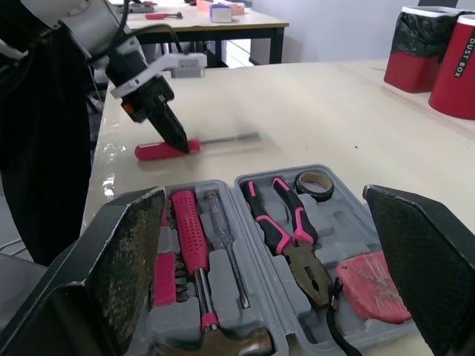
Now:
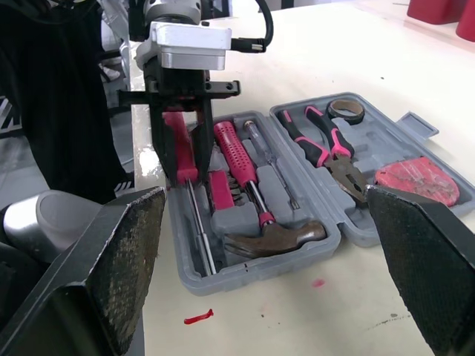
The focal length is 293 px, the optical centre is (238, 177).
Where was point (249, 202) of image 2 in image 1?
[192, 298]
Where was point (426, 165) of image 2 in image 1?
hidden
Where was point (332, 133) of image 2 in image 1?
[296, 214]
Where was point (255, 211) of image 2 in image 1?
[198, 310]
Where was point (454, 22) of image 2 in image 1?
[427, 92]
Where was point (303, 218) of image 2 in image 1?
[252, 321]
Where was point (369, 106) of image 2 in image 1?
[339, 182]
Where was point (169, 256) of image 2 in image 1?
out of view
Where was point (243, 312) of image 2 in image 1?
out of view
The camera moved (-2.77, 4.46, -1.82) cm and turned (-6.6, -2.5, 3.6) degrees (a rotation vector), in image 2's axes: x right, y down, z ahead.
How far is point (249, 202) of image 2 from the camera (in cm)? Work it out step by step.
Same point in image 1: (192, 298)
Lens distortion: small
With the camera's turn undone = (192, 298) rotated by (6.6, 2.5, -3.6) degrees = (213, 262)
Shift in y = 262 - 202 = 60 px
Pixels from centre = 262 - 177 = 85 px
Depth = (focal length · move down - pixels from centre · move ahead) / shift = (293 · 4.46 - 85 · (-1.82)) / 60 = (1306.78 - (-154.7)) / 60 = 1461.48 / 60 = 24.4 cm
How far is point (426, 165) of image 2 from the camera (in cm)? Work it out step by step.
Same point in image 1: hidden, so can't triangulate
Estimated depth ≈ 25.6 cm
